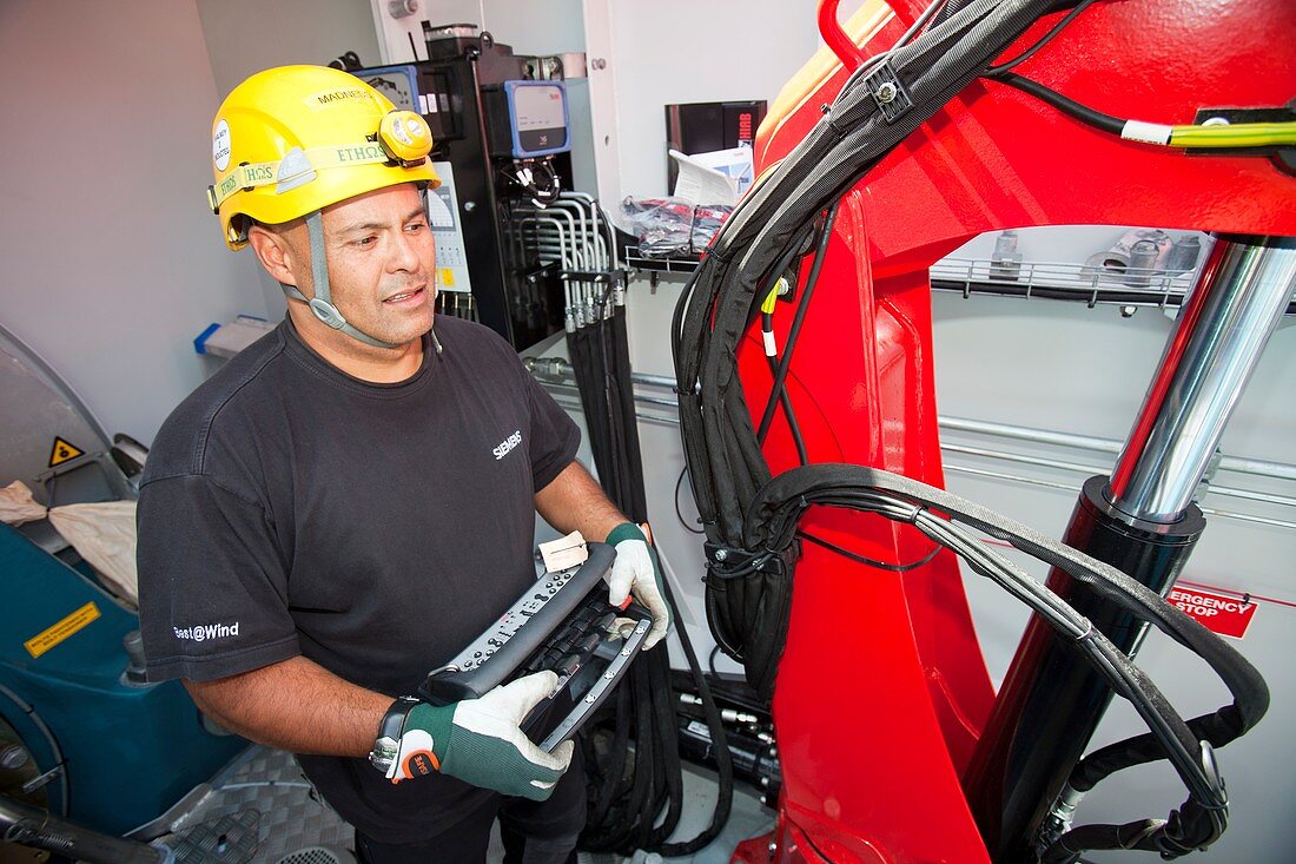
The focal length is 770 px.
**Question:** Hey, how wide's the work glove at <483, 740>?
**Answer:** Best guess: 11.2 cm.

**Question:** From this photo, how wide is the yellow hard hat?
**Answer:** Probably around 18.2 cm.

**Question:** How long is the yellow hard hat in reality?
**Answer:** close to 27.2 cm

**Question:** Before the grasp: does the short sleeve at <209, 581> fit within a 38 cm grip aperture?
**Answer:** yes

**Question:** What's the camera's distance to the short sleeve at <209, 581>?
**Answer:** It's roughly 91.0 cm from the lens.

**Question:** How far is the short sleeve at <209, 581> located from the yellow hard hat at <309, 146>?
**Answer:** About 53.4 cm.

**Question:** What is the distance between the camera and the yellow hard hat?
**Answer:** Around 94.5 cm.

